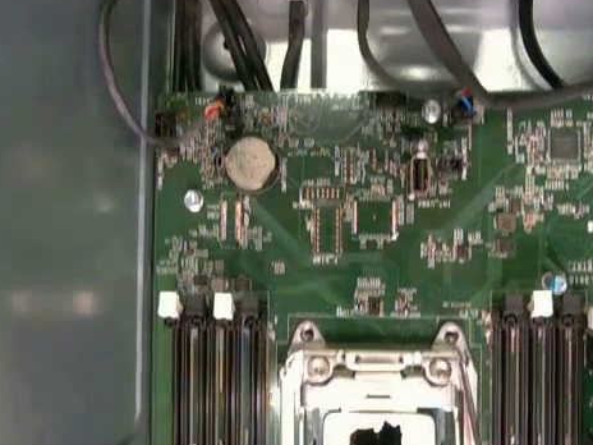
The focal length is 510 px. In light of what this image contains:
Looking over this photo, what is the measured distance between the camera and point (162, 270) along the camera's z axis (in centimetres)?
20.7

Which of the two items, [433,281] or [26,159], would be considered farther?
[433,281]

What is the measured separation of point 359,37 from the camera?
0.712ft

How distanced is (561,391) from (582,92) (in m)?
0.113

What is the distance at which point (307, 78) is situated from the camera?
0.219m

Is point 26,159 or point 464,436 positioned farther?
point 464,436

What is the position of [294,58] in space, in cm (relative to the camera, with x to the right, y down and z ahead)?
(0.0, -7.0, 21.8)

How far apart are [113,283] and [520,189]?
155 mm

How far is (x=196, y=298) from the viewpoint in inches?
7.34

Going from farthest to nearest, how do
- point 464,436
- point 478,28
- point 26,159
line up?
1. point 478,28
2. point 464,436
3. point 26,159

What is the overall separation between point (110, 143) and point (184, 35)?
7.2 centimetres

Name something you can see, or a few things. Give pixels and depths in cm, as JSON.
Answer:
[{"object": "socket", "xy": [290, 407], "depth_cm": 19.5}]

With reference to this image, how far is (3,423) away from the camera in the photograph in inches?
4.97

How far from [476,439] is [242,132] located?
15.1cm

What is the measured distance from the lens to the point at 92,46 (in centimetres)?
17.0

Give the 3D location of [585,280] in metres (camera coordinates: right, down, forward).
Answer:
(0.112, 0.022, 0.186)

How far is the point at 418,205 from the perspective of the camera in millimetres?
196

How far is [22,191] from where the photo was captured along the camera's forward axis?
135 millimetres
